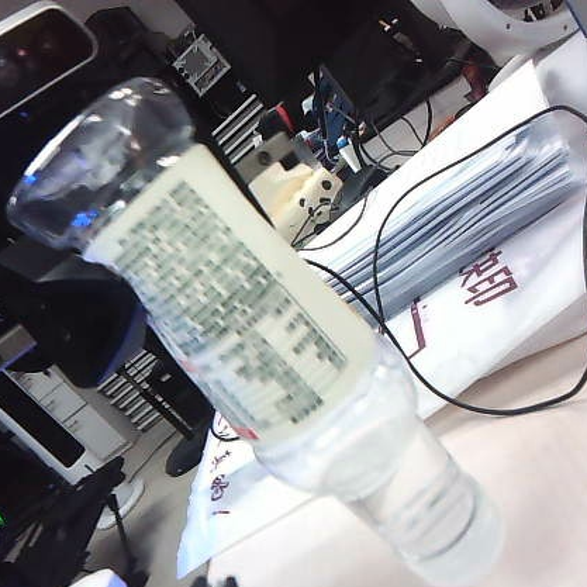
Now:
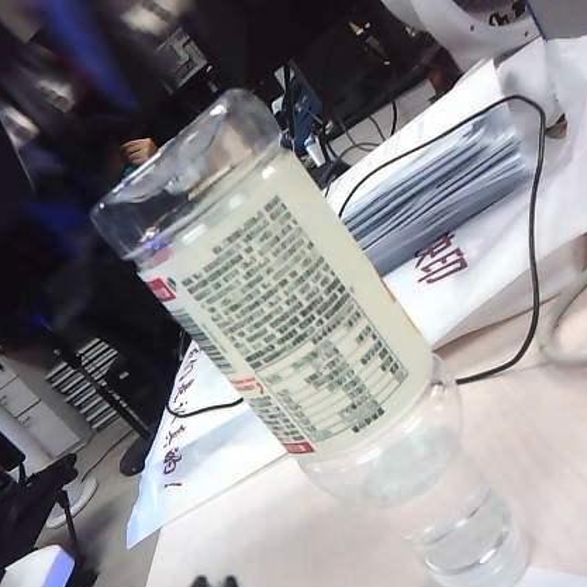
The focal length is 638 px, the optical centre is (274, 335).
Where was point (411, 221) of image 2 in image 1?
[455, 238]
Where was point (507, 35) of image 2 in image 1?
[545, 30]
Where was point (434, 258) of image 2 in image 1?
[480, 277]
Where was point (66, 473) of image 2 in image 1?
[115, 476]
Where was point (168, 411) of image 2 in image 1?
[212, 434]
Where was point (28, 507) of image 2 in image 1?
[79, 511]
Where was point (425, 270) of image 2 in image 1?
[472, 291]
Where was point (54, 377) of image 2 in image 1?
[99, 384]
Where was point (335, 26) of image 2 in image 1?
[365, 26]
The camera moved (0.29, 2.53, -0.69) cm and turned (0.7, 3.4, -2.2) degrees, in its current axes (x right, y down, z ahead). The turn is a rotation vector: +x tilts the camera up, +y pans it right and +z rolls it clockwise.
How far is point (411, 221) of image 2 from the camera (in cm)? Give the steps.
Same point in image 1: (455, 238)
Lens distortion: small
With the camera's turn undone = (455, 238) rotated by (-0.7, -3.4, 2.2) degrees = (418, 254)
Shift in y = 254 - 221 = 33 px
Pixels from centre = 254 - 335 = -81 px
Depth = (focal length * move down - pixels from centre * move ahead) / shift = (638 * 2.53 - (-81) * (-0.69)) / 33 = (1614.14 - 55.89) / 33 = 1558.25 / 33 = 47.2 cm
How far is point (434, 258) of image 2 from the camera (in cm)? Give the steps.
Same point in image 1: (480, 277)
Lens distortion: small
With the camera's turn undone = (480, 277) rotated by (-0.7, -3.4, 2.2) degrees = (441, 293)
Shift in y = 293 - 258 = 35 px
Pixels from centre = 293 - 335 = -42 px
Depth = (focal length * move down - pixels from centre * move ahead) / shift = (638 * 2.53 - (-42) * (-0.69)) / 35 = (1614.14 - 28.98) / 35 = 1585.16 / 35 = 45.3 cm
